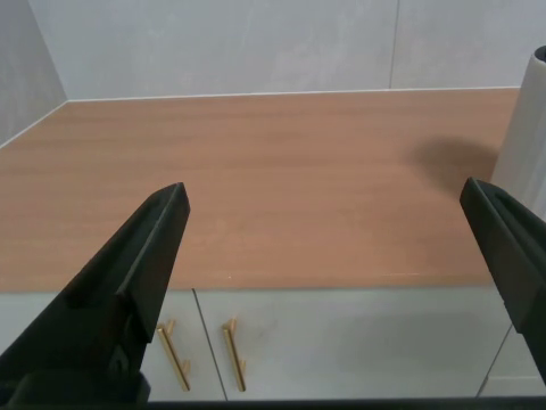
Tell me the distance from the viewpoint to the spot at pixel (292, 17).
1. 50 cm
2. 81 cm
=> 2. 81 cm
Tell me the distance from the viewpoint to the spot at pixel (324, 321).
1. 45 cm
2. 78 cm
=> 1. 45 cm
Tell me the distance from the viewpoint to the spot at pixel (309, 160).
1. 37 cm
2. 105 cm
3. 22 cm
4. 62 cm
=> 4. 62 cm
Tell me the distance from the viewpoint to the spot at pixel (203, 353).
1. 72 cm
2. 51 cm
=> 2. 51 cm
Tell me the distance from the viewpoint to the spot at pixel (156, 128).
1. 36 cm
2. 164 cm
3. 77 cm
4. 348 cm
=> 3. 77 cm
